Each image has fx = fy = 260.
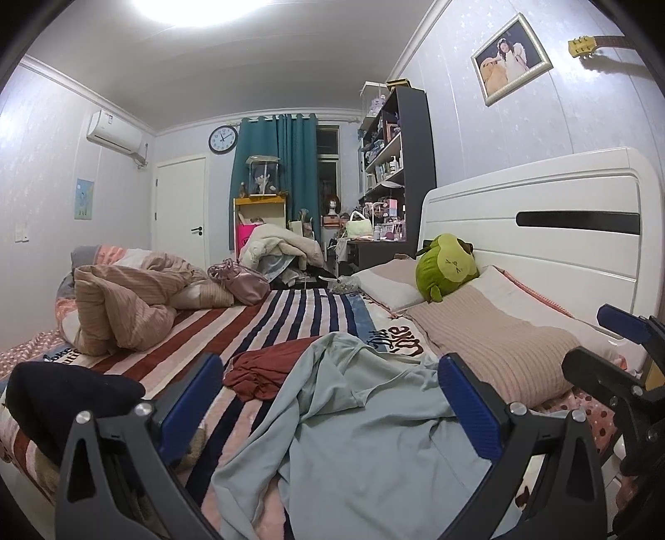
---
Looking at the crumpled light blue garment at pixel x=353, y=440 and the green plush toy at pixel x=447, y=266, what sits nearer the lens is the crumpled light blue garment.
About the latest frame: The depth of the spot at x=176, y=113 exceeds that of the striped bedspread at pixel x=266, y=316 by 133.8cm.
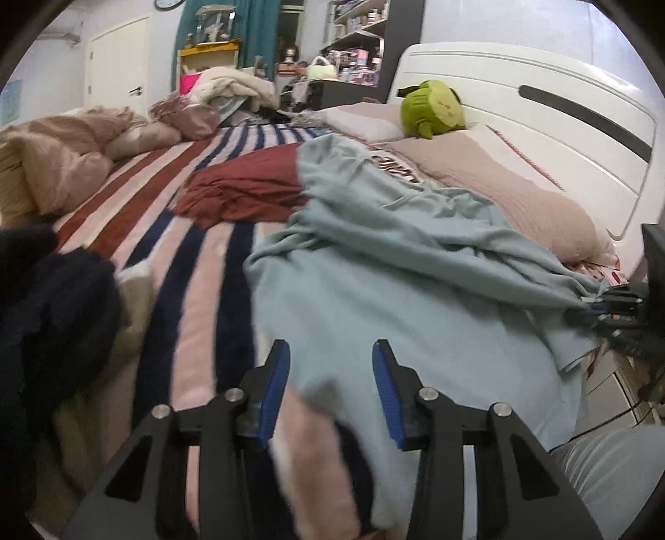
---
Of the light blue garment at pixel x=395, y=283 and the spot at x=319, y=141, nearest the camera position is the light blue garment at pixel x=395, y=283.
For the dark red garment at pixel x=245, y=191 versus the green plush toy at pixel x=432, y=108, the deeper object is the green plush toy.
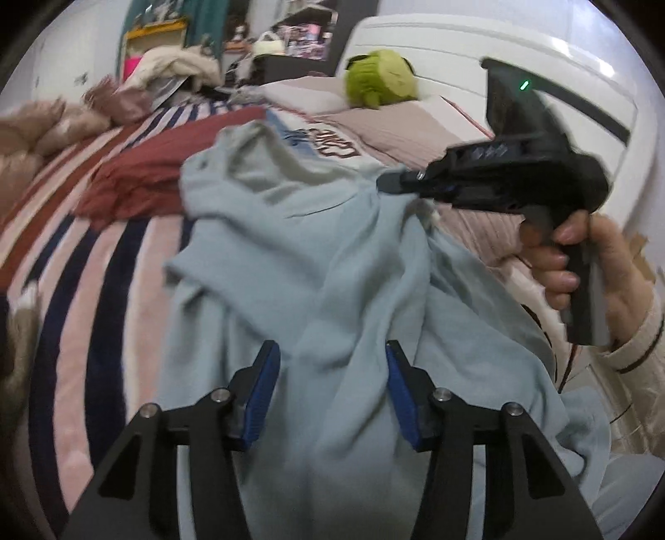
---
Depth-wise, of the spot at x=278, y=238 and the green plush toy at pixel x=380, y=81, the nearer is the spot at x=278, y=238.
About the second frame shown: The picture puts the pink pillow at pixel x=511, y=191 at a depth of 37.2cm.
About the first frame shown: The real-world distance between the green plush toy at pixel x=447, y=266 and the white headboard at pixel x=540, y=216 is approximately 41.7cm.
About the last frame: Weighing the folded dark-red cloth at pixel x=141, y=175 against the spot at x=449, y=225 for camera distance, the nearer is the folded dark-red cloth at pixel x=141, y=175.
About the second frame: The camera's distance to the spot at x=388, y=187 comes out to 42.0cm.
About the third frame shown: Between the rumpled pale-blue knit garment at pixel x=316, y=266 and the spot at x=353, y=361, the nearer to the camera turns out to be the spot at x=353, y=361.
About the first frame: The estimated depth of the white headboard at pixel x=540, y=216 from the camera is 64.4cm.
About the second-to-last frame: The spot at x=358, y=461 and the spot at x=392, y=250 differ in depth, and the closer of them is the spot at x=358, y=461.
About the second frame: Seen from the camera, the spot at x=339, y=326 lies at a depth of 20.4cm.
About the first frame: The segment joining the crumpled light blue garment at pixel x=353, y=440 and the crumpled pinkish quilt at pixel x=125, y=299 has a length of 70.3cm.
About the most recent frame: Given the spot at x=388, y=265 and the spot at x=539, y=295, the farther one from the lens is the spot at x=539, y=295.
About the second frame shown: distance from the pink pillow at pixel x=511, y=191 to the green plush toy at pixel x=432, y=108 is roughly 47.3cm
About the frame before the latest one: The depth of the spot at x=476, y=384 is 17.3cm.
